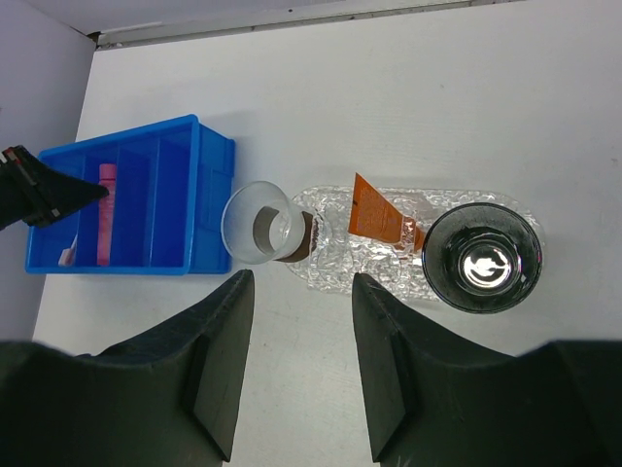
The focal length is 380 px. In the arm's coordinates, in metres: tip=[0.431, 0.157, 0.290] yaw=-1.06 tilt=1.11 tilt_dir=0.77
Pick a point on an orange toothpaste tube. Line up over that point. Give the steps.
Orange toothpaste tube: at (376, 219)
Going straight down, the gripper lands at: (428, 293)
Offset right in the picture: about -0.017 m
Offset up in the picture: about 0.056 m
Picture right, in the arm's axes = (cos(yaw), sin(yaw)) = (cos(-1.06), sin(-1.06)) = (0.489, -0.872)
Picture up, in the arm's axes = (-sin(yaw), cos(yaw)) = (0.872, 0.489)
Move = offset right * picture right + offset up * picture up = -0.017 * (0.489, -0.872) + 0.056 * (0.872, 0.489) = (0.041, 0.042) m
Goal = tip + move = (0.431, 0.157) + (0.041, 0.042) = (0.472, 0.199) m
Distance to move = sqrt(0.041^2 + 0.042^2) = 0.059 m
Already lined up (within 0.02 m)? 0.059 >= 0.02, so no
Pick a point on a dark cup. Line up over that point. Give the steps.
Dark cup: at (482, 250)
Going straight down, the gripper lands at: (428, 293)
Offset right in the picture: about 0.056 m
Offset up in the picture: about 0.037 m
Picture right, in the arm's axes = (cos(yaw), sin(yaw)) = (cos(-1.06), sin(-1.06)) = (0.489, -0.872)
Picture up, in the arm's axes = (-sin(yaw), cos(yaw)) = (0.872, 0.489)
Move = offset right * picture right + offset up * picture up = 0.056 * (0.489, -0.872) + 0.037 * (0.872, 0.489) = (0.060, -0.031) m
Goal = tip + move = (0.431, 0.157) + (0.060, -0.031) = (0.491, 0.126) m
Distance to move = sqrt(0.060^2 + (-0.031)^2) = 0.068 m
Already lined up (within 0.02 m)? 0.068 >= 0.02, so no
